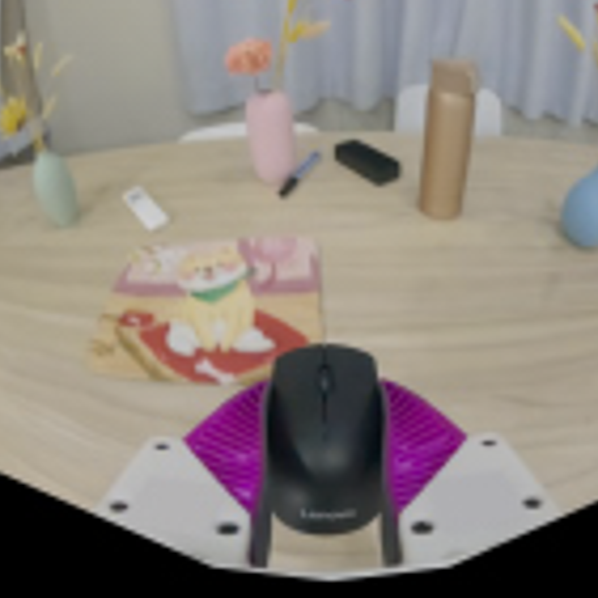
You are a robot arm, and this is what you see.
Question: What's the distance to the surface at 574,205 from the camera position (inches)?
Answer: Its depth is about 15 in.

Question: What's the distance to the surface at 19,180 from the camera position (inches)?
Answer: Its depth is about 29 in.

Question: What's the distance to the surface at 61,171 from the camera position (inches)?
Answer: Its depth is about 19 in.

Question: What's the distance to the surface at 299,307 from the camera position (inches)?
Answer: Its depth is about 15 in.

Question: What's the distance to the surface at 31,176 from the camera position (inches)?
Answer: Its depth is about 29 in.

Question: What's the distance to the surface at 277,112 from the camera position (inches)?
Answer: Its depth is about 19 in.

